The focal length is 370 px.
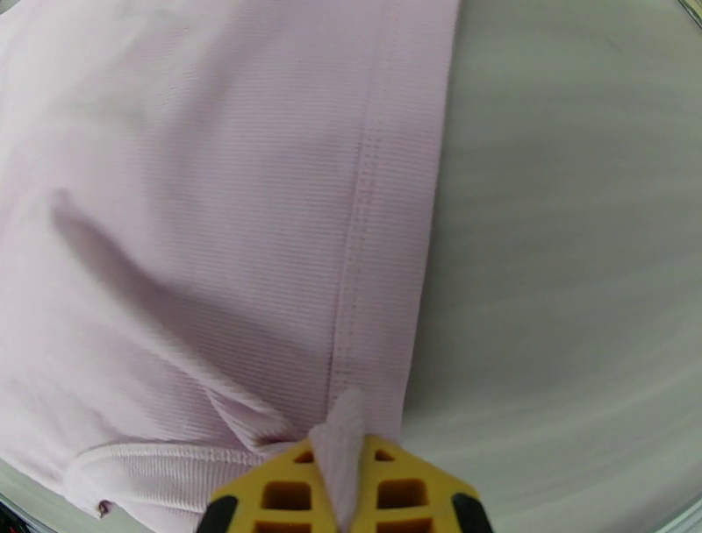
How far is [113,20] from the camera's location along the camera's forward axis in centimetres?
11.3

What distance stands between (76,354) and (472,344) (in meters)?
0.16

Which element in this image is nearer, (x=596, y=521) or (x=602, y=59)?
(x=602, y=59)

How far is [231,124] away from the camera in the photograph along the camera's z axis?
11.4 cm

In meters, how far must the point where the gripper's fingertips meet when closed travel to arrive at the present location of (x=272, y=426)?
0.03

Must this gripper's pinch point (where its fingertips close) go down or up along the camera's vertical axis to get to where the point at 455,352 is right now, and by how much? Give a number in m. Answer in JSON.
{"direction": "up", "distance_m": 0.021}

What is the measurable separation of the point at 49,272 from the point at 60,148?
0.06m

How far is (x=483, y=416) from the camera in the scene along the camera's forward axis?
119mm

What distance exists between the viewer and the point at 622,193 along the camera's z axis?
104 mm

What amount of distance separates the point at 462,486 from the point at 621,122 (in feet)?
0.44

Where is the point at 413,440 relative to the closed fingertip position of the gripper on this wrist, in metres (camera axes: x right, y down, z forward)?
(0.022, 0.013, 0.033)

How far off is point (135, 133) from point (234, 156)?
4.6 centimetres

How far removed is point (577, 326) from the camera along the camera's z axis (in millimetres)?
112

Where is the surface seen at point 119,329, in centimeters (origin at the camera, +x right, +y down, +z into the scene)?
(-8.8, 2.3, 12.1)

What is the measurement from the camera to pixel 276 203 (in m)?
0.12

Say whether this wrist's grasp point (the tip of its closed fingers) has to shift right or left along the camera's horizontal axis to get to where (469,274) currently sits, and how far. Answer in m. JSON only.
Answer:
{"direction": "right", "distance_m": 0.037}

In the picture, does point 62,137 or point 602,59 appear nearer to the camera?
point 602,59

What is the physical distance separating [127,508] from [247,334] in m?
0.13

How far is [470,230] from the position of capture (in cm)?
11.2

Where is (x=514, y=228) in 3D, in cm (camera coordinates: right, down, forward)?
(5.4, -1.4, 11.1)

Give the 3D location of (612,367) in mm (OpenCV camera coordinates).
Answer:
(103, 38, 111)

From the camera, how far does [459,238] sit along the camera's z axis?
0.11 meters

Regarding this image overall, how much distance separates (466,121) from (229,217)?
0.275 ft

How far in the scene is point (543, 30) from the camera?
99mm
